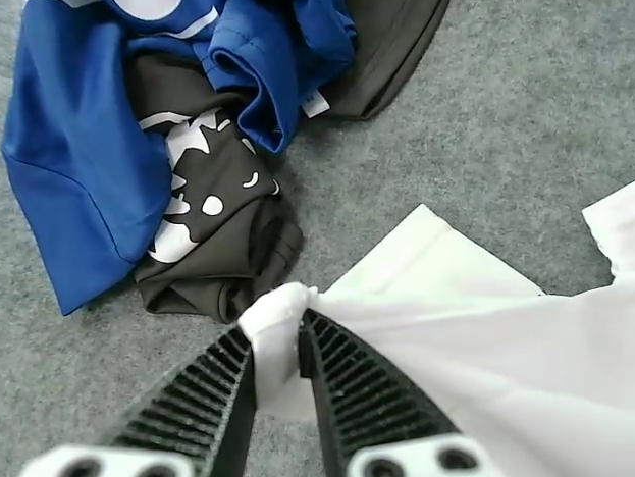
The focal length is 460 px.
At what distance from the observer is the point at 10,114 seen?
23.4 cm

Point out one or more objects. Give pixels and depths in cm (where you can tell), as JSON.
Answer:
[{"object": "white shirt", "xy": [478, 343]}, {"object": "blue shirt", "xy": [82, 169], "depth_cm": 24.2}, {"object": "black shirt", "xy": [208, 221], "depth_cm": 23.1}]

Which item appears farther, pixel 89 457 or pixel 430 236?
pixel 430 236

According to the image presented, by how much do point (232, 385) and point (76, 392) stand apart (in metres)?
0.205

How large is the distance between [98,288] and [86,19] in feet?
0.445

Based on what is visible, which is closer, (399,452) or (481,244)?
(399,452)

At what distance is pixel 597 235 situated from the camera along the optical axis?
22.7 cm

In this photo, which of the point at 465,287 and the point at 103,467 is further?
the point at 465,287

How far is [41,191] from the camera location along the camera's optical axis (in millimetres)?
246

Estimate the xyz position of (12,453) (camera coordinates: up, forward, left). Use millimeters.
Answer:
(-120, 255, 171)

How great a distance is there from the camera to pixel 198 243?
0.767ft

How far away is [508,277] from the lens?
0.745ft

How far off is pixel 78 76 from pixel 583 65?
10.17 inches

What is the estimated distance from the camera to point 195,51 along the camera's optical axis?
245 mm

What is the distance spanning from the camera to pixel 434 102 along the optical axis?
26.1 cm

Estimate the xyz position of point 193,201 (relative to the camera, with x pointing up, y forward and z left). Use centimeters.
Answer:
(1.9, 23.5, 6.4)

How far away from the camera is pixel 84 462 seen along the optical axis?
2.83 inches

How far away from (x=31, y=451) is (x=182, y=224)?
15.6 cm
